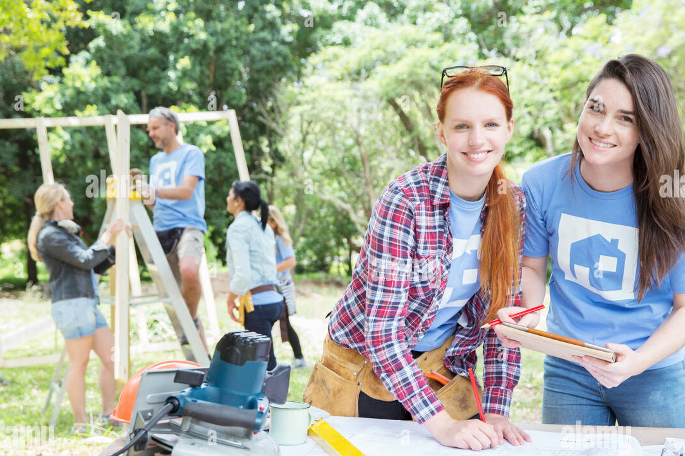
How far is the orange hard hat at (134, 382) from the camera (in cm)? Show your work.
Edges: (112, 419), (188, 360)
Actual size ≈ 22.1 cm
Size in pixels = √((188 − 112)² + (419 − 360)²) = 96 px
Focal length ≈ 690 px
Distance from the camera = focal length × actual size / size in pixels = 690 × 22.1 / 96 = 158.8 cm
